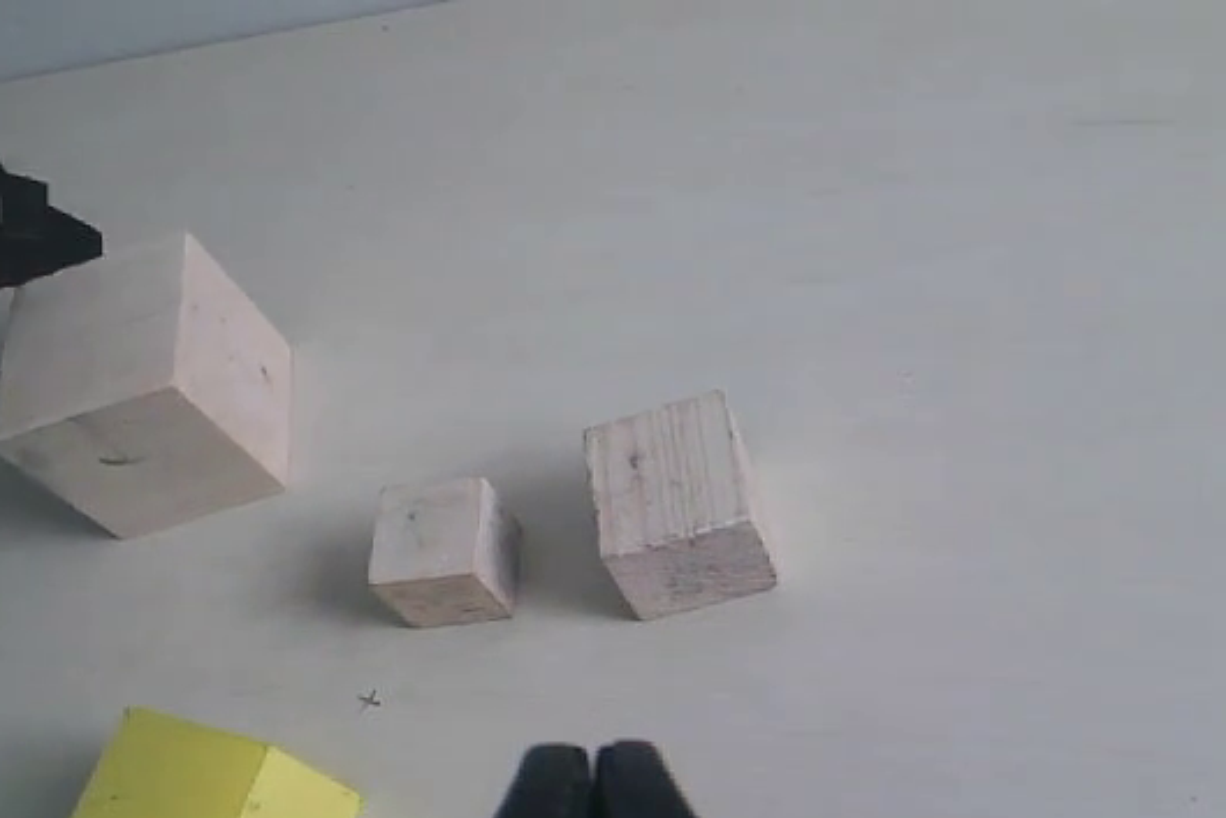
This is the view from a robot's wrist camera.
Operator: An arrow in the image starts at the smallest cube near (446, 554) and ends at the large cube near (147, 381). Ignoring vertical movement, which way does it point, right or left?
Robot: left
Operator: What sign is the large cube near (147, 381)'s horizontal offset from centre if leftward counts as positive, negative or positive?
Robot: positive
